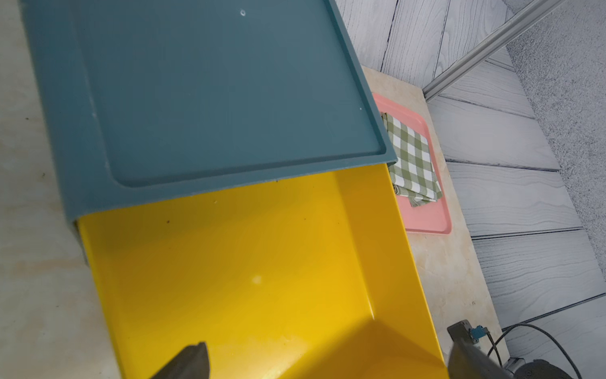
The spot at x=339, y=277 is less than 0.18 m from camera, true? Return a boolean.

false

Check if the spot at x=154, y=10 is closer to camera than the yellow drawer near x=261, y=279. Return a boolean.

true

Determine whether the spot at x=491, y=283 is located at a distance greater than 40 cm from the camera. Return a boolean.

true

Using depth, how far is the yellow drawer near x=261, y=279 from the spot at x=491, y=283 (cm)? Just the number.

73.4

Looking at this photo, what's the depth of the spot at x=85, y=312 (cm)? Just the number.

25.2

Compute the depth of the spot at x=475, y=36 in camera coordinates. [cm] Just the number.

65.7

